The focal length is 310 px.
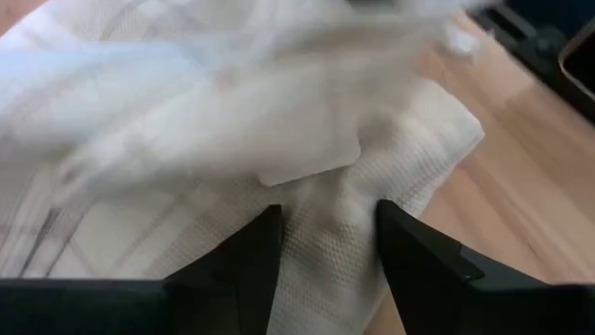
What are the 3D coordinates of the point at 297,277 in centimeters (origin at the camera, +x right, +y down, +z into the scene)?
(0.0, 3.8, 10.6)

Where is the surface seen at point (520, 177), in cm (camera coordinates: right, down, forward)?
(8.7, 0.4, 11.8)

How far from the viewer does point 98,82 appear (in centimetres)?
13.3

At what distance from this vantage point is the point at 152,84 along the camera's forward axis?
5.20 inches

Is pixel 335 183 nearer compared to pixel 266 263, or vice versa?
pixel 266 263

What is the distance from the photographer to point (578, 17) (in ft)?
0.471

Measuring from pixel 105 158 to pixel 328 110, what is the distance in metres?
0.091

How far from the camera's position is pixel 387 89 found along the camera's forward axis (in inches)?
4.85

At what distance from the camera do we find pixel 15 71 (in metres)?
0.136

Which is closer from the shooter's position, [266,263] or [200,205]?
[266,263]

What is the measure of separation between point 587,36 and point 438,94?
0.057 meters

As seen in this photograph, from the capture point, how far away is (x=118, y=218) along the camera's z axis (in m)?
0.120

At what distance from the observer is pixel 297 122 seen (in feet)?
0.401

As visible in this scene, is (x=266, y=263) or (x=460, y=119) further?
(x=460, y=119)

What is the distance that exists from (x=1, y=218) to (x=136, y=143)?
0.194 ft

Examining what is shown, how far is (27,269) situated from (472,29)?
218 mm

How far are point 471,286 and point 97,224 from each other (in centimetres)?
12.7

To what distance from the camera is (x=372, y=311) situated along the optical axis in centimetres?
10.2

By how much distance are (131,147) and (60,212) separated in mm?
37

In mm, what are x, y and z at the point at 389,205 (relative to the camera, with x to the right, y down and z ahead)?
(31, 13, 105)

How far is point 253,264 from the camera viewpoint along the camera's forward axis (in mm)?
69
